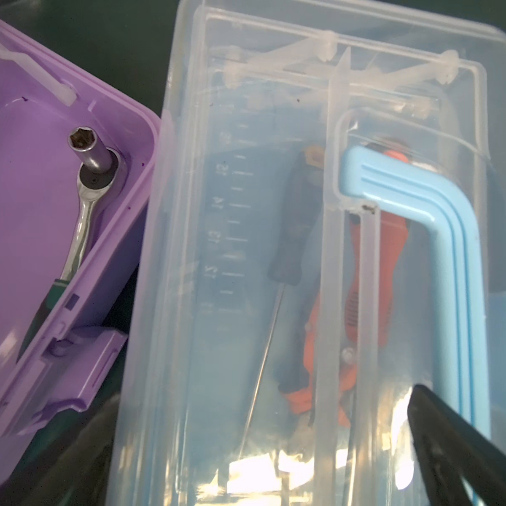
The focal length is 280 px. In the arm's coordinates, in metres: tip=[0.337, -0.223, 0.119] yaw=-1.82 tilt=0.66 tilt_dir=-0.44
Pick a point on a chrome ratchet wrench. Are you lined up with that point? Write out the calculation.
Chrome ratchet wrench: pixel (87, 197)
Going straight down, the gripper lands at: (249, 352)
Error right in the image ≈ -0.111 m
Error up in the image ≈ 0.098 m
Image right, in the arm's axes = (cos(yaw), sin(yaw)) = (cos(-1.82), sin(-1.82)) = (-0.247, -0.969)
Image up, in the arm's axes = (-sin(yaw), cos(yaw)) = (0.969, -0.247)
Move = error right × image right + error up × image up = -0.111 × (-0.247, -0.969) + 0.098 × (0.969, -0.247) = (0.122, 0.083) m
Target = tip + move = (0.337, -0.223) + (0.122, 0.083) = (0.459, -0.140) m
Distance to move = √(0.122² + 0.083²) = 0.148 m
Lined up (within 0.02 m)? 0.148 ≥ 0.02, so no
